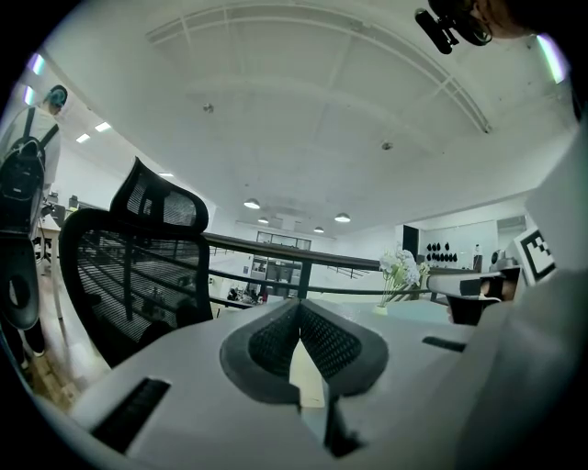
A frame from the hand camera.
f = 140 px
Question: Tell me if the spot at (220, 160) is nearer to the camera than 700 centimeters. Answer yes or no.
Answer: Yes

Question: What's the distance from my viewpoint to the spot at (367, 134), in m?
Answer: 2.152 meters

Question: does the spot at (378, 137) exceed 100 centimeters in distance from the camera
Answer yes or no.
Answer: Yes

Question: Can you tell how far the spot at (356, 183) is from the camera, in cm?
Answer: 365.1 centimeters

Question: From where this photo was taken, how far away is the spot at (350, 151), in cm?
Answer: 272.0 centimeters

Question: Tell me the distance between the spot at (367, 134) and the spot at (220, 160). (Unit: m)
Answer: 3.407 meters

